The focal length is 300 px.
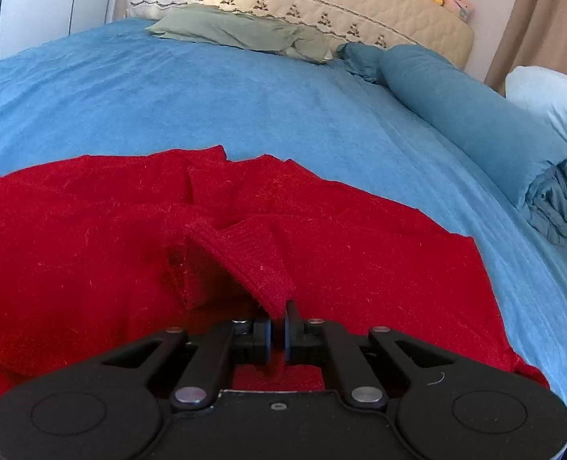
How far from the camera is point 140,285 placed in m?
0.143

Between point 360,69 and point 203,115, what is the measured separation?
0.944m

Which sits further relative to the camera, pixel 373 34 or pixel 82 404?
pixel 373 34

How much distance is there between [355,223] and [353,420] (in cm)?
19.9

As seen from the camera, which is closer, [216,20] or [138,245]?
[138,245]

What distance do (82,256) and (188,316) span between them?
7.4 centimetres

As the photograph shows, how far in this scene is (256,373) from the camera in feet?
0.412

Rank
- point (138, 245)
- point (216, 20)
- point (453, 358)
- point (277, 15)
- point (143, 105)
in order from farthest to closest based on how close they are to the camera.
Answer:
point (277, 15) → point (216, 20) → point (143, 105) → point (138, 245) → point (453, 358)

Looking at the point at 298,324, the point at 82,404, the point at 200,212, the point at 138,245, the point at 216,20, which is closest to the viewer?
the point at 82,404

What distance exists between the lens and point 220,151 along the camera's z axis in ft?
0.902

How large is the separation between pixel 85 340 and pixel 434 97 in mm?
830

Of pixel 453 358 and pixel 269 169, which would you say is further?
pixel 269 169

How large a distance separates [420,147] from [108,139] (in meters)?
0.492

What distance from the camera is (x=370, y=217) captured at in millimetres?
255

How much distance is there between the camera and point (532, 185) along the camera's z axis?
0.392 m

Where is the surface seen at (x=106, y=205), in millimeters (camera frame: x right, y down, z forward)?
(-122, -18, 179)

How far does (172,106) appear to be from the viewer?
340 mm

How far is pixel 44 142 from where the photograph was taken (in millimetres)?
216

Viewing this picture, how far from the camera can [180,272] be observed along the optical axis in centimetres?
15.2

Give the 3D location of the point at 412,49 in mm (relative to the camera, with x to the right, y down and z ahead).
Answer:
(452, -638, 831)

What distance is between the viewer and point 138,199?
0.640 feet

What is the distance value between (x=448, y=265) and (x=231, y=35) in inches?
38.65

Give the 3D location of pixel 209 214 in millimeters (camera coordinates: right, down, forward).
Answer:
(-51, -11, 202)
